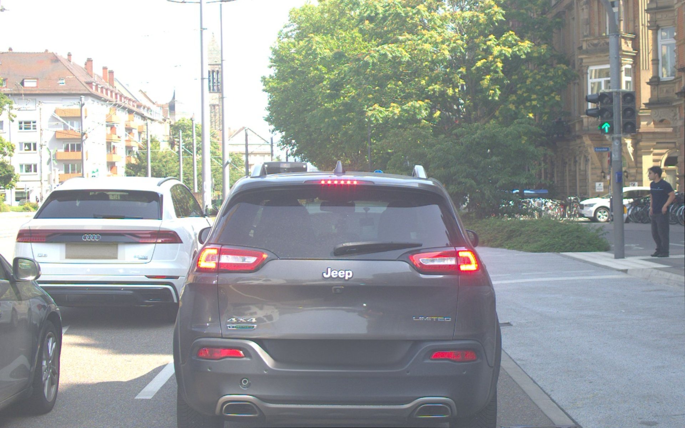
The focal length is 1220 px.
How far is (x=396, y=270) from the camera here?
6327 mm

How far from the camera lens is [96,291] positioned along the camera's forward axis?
1291cm

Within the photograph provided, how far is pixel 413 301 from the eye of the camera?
6.28 meters

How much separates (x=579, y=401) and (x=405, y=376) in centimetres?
305

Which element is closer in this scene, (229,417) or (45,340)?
(229,417)

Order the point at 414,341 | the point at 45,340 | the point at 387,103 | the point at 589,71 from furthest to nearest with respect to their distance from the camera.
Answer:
the point at 589,71, the point at 387,103, the point at 45,340, the point at 414,341

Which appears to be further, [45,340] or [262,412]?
[45,340]

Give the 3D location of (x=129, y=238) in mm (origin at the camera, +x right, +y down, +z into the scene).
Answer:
(-2241, 303, 12997)

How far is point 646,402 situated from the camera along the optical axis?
8770 millimetres

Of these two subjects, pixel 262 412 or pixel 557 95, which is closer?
pixel 262 412

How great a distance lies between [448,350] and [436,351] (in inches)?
2.5

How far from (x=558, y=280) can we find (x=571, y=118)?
5196 cm

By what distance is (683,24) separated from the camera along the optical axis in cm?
4715

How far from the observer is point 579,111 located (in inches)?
2691

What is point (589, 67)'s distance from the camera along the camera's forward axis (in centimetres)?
6561

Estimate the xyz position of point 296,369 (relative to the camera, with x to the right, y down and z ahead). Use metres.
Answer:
(-0.23, 0.82, 6.32)

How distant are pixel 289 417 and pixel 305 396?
0.16m

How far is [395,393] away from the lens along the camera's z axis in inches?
247

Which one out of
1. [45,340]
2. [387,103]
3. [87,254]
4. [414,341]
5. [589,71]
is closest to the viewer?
[414,341]

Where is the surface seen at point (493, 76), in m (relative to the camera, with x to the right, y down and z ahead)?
(7.90, -6.81, 62.80)

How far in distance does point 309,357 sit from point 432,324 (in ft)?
2.19

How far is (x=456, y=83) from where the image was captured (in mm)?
62439

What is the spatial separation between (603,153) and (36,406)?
56.1 meters
